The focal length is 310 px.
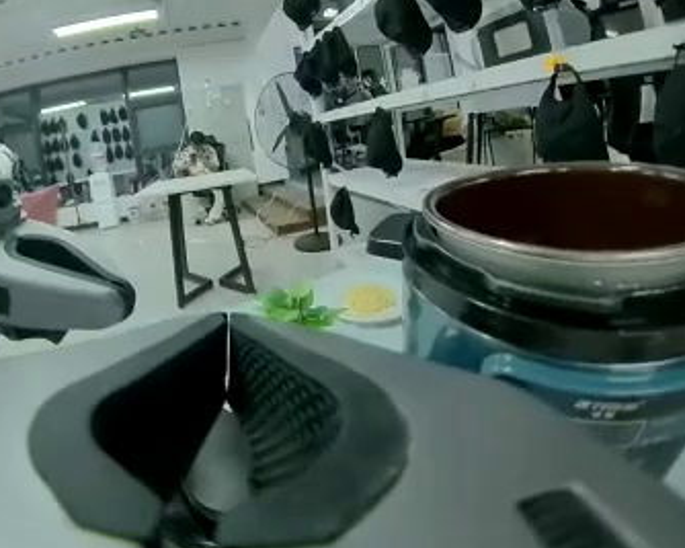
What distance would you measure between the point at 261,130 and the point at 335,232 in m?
2.82

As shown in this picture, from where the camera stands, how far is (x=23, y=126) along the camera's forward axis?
260.1 cm

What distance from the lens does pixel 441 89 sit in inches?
34.27

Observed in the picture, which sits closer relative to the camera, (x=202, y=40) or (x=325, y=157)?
(x=325, y=157)

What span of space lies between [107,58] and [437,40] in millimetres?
6340

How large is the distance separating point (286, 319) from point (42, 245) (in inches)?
10.47

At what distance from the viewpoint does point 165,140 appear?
3.77 m

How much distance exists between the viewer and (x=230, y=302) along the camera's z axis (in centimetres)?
189.1

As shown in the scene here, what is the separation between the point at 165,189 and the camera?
1.50 meters

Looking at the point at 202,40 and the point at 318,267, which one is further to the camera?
the point at 202,40

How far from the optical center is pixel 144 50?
305.3 cm

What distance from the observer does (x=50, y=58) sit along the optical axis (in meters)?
2.37

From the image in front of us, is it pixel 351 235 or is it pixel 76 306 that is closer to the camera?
pixel 76 306

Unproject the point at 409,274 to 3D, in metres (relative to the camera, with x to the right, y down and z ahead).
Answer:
(0.044, 0.001, 0.220)

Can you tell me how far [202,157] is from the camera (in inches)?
132.47

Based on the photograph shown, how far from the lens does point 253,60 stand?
3784 millimetres

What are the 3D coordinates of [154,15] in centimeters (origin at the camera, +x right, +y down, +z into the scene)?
(-180.2, -261.5, 202.4)

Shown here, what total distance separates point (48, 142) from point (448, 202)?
535.9cm

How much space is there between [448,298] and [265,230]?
314.3 cm

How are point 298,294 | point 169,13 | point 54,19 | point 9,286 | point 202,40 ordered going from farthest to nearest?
point 202,40 → point 169,13 → point 54,19 → point 298,294 → point 9,286

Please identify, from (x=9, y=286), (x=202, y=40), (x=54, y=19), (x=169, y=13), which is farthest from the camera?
(x=202, y=40)

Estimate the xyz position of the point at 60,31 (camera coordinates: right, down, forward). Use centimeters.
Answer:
(-278.2, -234.9, 160.0)

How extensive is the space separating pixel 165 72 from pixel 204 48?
29.03 inches
